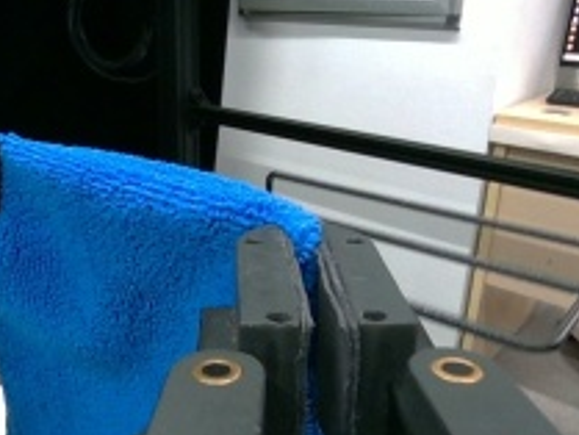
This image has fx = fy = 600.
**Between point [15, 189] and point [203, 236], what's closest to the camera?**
point [203, 236]

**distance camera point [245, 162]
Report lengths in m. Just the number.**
1.83

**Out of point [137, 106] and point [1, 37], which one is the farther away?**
point [137, 106]

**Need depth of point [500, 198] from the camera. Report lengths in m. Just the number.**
1.44

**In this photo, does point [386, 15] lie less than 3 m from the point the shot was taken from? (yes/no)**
Yes

